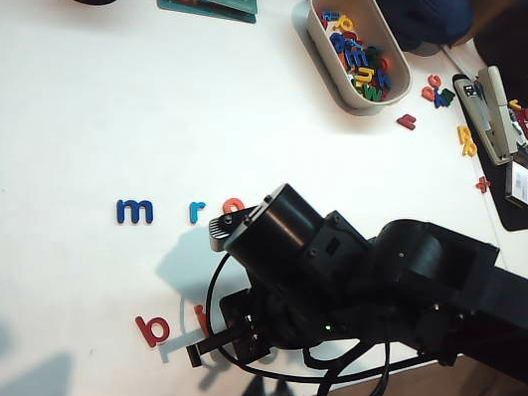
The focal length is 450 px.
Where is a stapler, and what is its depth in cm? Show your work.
Position in the image: (481, 98)
Endpoints: (477, 81), (510, 161)
Size in the image = sqrt((510 - 477)^2 + (161 - 81)^2) = 87 px
Physical size: about 14.5 cm
Depth = focal length * physical size / size in the image = 450 * 14.5 / 87 = 75.0 cm
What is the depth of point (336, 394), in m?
1.305
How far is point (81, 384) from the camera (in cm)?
39.1
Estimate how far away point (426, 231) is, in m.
0.253
